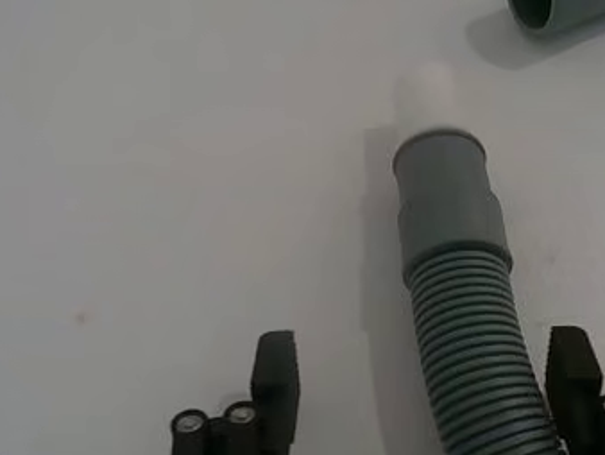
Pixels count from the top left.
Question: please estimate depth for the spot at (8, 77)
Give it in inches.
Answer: 8.1 inches

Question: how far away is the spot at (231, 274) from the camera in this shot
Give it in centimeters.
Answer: 17.0 centimeters

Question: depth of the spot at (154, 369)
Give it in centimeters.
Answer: 15.5 centimeters

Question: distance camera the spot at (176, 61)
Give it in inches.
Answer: 8.4 inches

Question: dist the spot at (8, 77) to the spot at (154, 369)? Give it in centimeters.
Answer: 9.9 centimeters

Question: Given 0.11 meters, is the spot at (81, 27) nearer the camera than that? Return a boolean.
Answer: false

